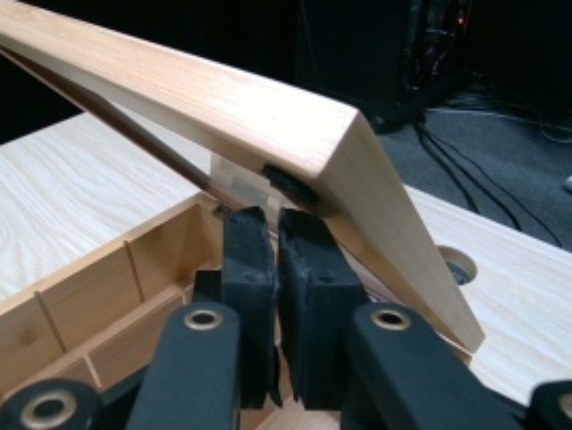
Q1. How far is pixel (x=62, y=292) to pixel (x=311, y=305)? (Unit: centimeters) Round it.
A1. 28 centimetres

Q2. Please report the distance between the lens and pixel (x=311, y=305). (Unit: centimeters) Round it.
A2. 7 centimetres

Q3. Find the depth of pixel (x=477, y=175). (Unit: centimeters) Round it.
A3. 174 centimetres

